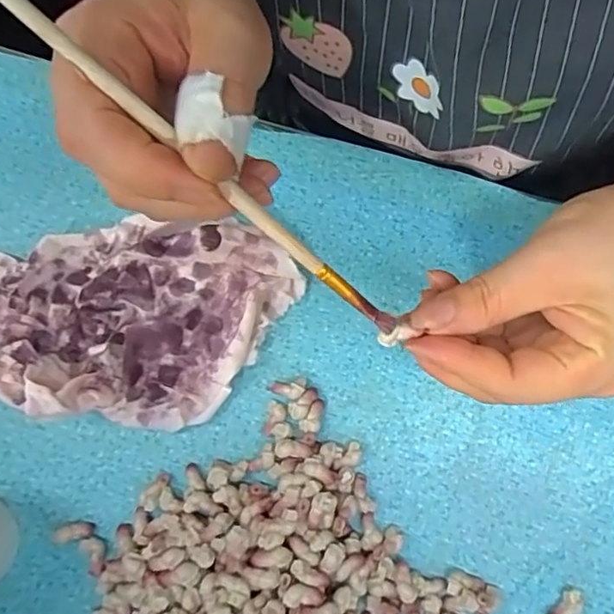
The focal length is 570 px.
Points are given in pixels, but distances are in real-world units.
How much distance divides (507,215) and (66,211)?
26.5cm

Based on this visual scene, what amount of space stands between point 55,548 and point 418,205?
0.905 ft

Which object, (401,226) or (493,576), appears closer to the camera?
(493,576)

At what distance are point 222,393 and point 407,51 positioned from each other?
0.667 feet

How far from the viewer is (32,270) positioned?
1.118 ft

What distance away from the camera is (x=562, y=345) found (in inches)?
8.13

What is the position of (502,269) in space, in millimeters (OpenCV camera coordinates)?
(77, -15, 213)

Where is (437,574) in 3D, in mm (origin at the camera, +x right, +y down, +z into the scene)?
(70, 140, 296)

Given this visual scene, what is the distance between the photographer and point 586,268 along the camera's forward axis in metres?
0.20

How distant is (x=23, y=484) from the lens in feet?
1.10

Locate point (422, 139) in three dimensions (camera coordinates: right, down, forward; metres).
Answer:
(0.069, -0.099, 0.325)

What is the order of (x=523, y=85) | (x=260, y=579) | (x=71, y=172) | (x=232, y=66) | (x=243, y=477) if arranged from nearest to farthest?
1. (x=232, y=66)
2. (x=523, y=85)
3. (x=260, y=579)
4. (x=243, y=477)
5. (x=71, y=172)

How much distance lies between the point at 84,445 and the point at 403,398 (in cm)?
18.0

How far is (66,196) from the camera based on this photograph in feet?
1.19

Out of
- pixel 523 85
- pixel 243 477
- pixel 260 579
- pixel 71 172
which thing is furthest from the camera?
pixel 71 172

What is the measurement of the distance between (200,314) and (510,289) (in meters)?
0.19

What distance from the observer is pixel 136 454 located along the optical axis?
0.33 metres

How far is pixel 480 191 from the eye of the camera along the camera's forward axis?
0.33 meters

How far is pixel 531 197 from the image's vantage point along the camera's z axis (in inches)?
12.66

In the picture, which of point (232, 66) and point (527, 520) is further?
point (527, 520)

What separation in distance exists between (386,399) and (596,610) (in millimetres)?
151

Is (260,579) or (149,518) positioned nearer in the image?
(260,579)

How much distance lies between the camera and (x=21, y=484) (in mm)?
335
